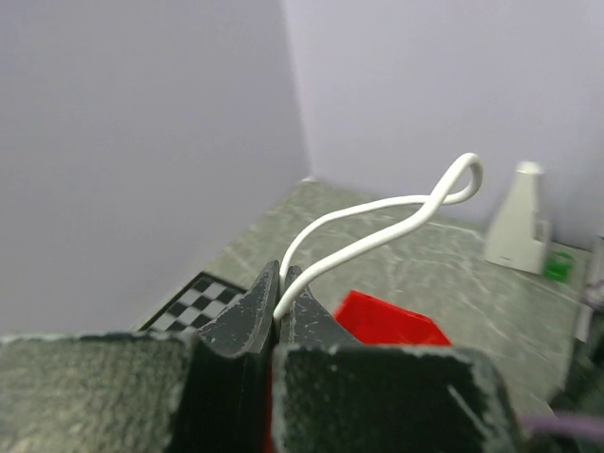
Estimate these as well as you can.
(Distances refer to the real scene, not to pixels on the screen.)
[INFO] line length the spot at (515, 254) to the spot at (194, 161): 66 cm
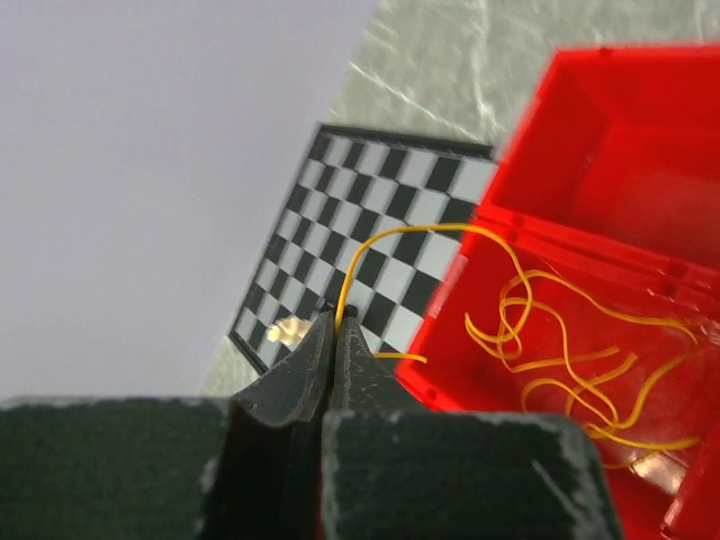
[INFO] line length the spot at (43, 201) to the spot at (465, 302): 47 cm
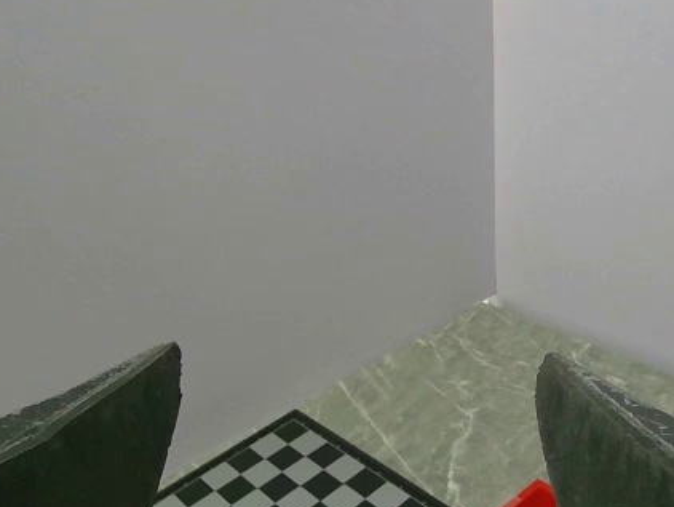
[INFO] line length the spot at (133, 8) to the spot at (29, 357): 37 cm
